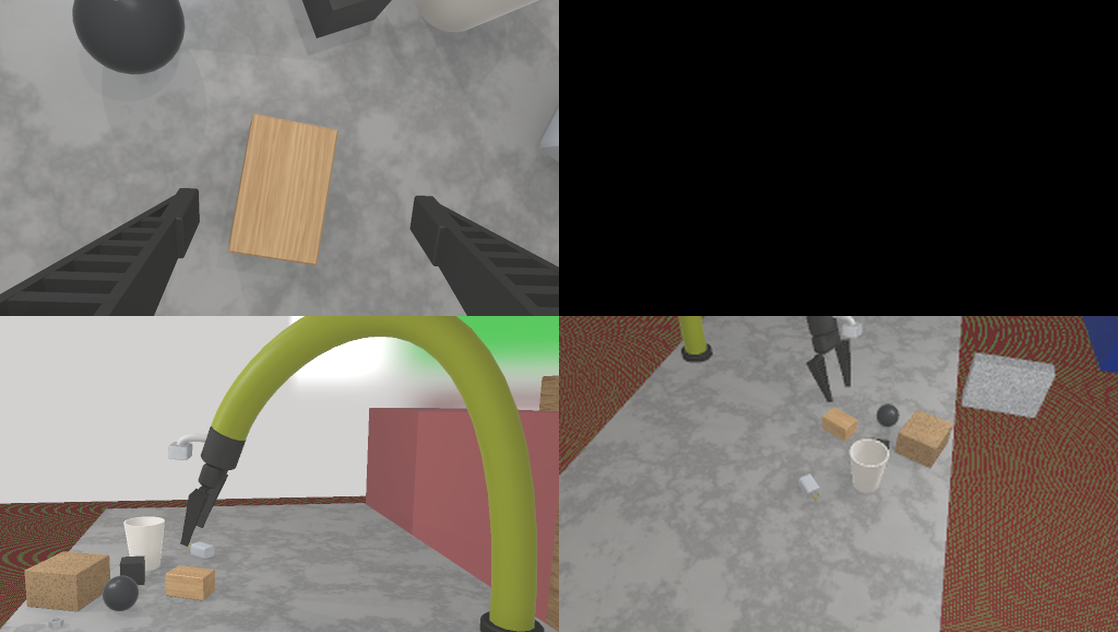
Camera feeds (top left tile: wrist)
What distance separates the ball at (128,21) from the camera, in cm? ~19.5 cm
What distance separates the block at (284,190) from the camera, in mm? ~213 mm
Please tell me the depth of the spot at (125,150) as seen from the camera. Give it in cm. ~24.5 cm
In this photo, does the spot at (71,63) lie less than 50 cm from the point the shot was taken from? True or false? true
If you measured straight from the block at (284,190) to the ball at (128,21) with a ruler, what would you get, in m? ~0.118 m
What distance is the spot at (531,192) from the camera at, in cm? ~27.7 cm
